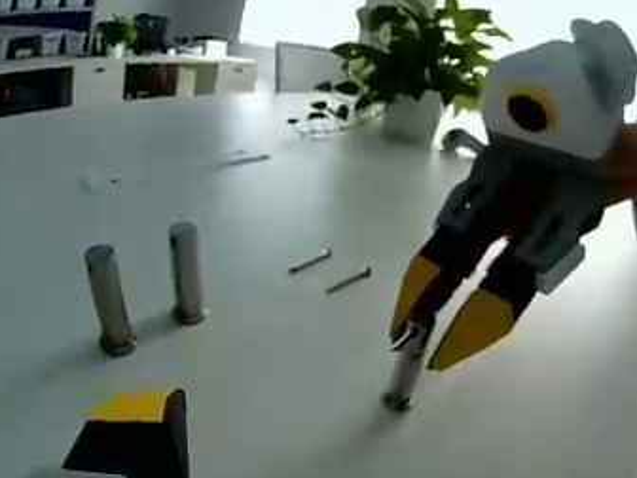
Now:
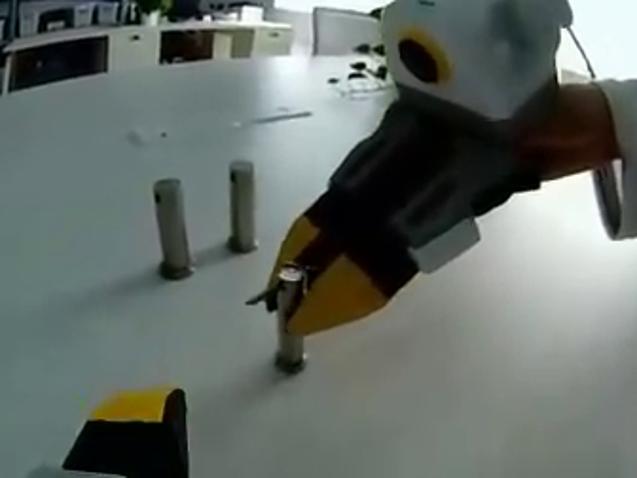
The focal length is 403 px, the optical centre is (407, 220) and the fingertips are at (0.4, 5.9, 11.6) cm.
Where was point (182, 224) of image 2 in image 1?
[119, 296]
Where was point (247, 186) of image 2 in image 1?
[189, 251]
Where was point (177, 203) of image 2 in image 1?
[110, 274]
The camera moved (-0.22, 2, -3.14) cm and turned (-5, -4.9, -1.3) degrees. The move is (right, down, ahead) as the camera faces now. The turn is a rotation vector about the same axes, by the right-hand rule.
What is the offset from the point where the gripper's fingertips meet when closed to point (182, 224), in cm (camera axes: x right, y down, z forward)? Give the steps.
Same point in image 1: (119, 296)
Lens distortion: too large to triangulate
Estimated depth ≈ 23.1 cm
Right of the camera ≈ -14.5 cm
Down from the camera ≈ 0.2 cm
From the fingertips = (right, down, depth) − fingertips = (-14.5, 0.2, 23.1) − (0.4, 5.9, 11.6) = (-14.9, -5.7, 11.5) cm
Is that point where the fingertips would close? no
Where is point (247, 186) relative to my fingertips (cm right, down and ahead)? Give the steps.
Same point in image 1: (189, 251)
Lens distortion: too large to triangulate
Estimated depth ≈ 25.9 cm
Right of the camera ≈ -10.9 cm
Down from the camera ≈ -2.3 cm
From the fingertips = (right, down, depth) − fingertips = (-10.9, -2.3, 25.9) − (0.4, 5.9, 11.6) = (-11.3, -8.2, 14.3) cm
Is that point where the fingertips would close? no
